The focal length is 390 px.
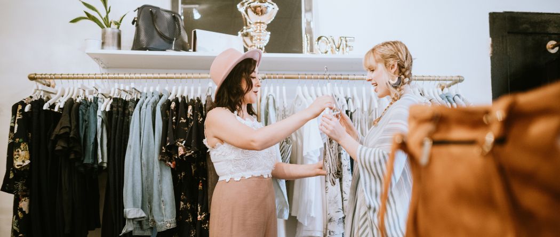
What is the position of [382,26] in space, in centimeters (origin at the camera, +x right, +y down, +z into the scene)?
(89, -80, 339)

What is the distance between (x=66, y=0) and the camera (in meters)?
3.16

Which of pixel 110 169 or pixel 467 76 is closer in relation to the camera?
pixel 110 169

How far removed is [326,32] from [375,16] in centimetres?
47

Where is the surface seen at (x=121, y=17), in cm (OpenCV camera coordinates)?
(-120, -76, 295)

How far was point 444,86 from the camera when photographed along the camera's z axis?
117 inches

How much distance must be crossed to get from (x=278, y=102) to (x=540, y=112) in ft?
7.46

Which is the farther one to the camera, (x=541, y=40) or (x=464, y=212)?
(x=541, y=40)

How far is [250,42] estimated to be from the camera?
8.82 ft

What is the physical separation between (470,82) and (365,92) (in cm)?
113

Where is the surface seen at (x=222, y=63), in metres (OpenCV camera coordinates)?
(-0.29, -0.28, 2.00)

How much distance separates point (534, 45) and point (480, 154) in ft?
5.83

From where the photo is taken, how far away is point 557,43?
6.03 ft

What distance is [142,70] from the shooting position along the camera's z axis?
123 inches

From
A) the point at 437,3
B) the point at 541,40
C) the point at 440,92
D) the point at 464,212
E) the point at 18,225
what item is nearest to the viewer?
the point at 464,212

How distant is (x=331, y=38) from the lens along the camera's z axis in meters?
3.02

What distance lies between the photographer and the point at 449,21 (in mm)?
3459

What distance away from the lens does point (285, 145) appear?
8.11 ft

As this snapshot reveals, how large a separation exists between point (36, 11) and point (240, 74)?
213 cm

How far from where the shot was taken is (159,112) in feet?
8.08

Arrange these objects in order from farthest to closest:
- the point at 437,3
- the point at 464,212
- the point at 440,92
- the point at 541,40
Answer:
1. the point at 437,3
2. the point at 440,92
3. the point at 541,40
4. the point at 464,212

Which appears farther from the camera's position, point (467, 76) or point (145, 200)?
point (467, 76)

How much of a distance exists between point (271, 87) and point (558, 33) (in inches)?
64.5
